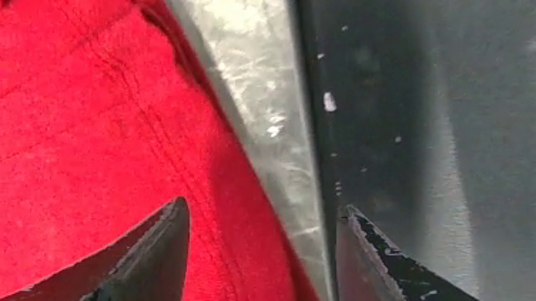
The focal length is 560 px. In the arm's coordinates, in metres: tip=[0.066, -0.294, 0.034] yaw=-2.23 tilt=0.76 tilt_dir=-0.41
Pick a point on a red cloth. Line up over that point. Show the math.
Red cloth: pixel (23, 107)
Where the gripper would land: (282, 197)
Offset right in the image ≈ -0.086 m
Offset up in the image ≈ 0.027 m
Image right, in the arm's axes = (cos(yaw), sin(yaw)) = (cos(-2.23), sin(-2.23)) = (-0.612, -0.790)
Image up, in the arm's axes = (-sin(yaw), cos(yaw)) = (0.790, -0.612)
Move = offset right × image right + offset up × image up = -0.086 × (-0.612, -0.790) + 0.027 × (0.790, -0.612) = (0.074, 0.051) m
Target = tip + move = (0.066, -0.294) + (0.074, 0.051) = (0.140, -0.243) m
Length of the move = √(0.074² + 0.051²) = 0.090 m
Lined up before the move (within 0.02 m)? 0.090 ≥ 0.02, so no
